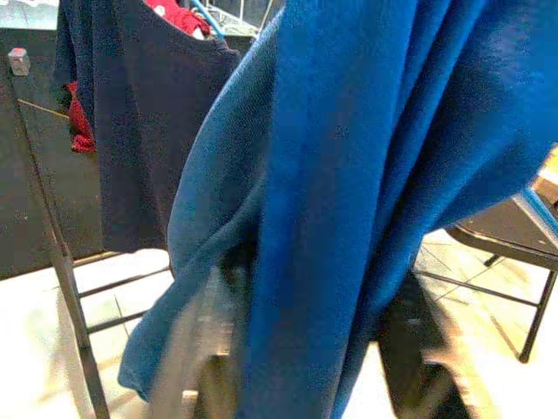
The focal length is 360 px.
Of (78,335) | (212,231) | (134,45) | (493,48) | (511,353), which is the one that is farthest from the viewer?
(511,353)

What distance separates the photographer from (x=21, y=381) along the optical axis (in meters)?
0.759

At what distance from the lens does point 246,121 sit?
95 millimetres

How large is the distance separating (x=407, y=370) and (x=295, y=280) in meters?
0.028

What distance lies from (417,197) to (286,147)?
2.8 cm

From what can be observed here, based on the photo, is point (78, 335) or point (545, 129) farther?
point (78, 335)

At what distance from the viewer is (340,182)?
6.7 cm

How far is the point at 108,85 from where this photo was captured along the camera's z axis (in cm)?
50.6

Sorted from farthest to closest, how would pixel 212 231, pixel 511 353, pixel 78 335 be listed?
pixel 511 353, pixel 78 335, pixel 212 231

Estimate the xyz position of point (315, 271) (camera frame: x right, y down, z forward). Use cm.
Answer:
(0.7, 1.3, 7.4)

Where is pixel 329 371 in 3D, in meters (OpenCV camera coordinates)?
(0.011, 0.039, 0.083)

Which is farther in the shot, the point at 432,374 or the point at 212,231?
the point at 212,231

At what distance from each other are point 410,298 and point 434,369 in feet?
0.047

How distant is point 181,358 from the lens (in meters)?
0.065

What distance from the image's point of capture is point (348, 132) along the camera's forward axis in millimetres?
64

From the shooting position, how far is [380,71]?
61 mm

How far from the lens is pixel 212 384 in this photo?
2.50 inches

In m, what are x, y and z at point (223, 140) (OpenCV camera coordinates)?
(-0.016, -0.018, 0.099)

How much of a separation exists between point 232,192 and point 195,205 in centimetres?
1.5

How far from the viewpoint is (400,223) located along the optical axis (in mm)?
72

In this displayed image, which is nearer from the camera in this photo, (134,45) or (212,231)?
(212,231)

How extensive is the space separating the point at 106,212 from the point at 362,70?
63.0 centimetres
